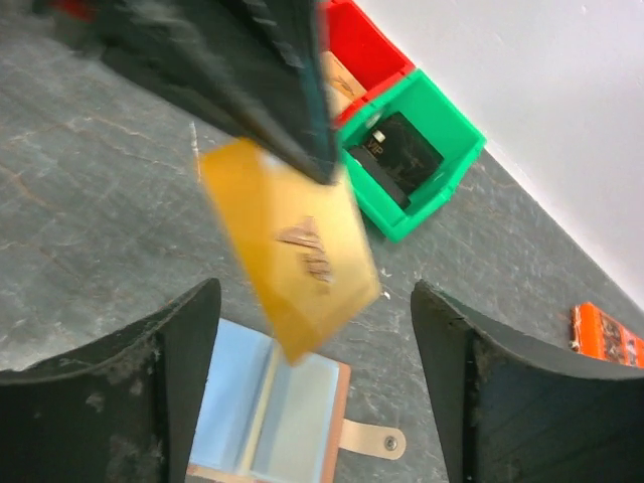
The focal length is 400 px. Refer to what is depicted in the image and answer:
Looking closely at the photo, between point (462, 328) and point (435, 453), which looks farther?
point (435, 453)

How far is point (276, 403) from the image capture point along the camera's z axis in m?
0.292

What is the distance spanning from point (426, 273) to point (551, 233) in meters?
0.290

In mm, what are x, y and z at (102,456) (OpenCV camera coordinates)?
(-38, 37, 68)

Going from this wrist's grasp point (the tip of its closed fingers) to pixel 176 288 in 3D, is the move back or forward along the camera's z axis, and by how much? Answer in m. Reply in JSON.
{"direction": "forward", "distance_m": 0.154}

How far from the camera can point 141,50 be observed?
0.100m

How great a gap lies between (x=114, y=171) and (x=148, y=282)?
3.92 inches

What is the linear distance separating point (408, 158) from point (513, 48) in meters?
0.252

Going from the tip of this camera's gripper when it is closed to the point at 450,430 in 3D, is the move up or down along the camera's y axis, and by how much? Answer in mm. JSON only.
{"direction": "down", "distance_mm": 34}

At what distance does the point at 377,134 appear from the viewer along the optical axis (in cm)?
46.4

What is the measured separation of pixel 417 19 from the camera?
59.0 cm

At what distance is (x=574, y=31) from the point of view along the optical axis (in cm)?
50.1

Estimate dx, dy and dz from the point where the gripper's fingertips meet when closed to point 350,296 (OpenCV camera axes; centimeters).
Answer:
(1.5, 0.4, 1.2)

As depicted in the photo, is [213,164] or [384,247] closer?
[213,164]

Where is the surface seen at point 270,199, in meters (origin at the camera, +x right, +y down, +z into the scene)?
(-0.017, -0.015, 0.134)

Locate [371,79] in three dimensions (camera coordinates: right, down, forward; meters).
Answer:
(0.064, -0.203, 0.489)

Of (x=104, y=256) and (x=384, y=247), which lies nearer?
(x=104, y=256)

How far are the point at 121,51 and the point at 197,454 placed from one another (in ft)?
0.792

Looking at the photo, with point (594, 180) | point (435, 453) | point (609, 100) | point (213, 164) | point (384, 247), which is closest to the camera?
point (213, 164)

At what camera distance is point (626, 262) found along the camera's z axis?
24.57 inches

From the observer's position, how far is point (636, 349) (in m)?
0.520

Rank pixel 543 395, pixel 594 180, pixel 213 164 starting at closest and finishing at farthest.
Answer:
1. pixel 543 395
2. pixel 213 164
3. pixel 594 180

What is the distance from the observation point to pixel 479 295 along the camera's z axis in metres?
0.460

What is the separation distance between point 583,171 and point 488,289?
27.6 centimetres

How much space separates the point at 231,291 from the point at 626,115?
56.0 cm

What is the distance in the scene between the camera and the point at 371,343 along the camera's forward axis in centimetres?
36.3

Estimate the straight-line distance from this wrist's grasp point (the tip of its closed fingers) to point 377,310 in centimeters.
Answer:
24.6
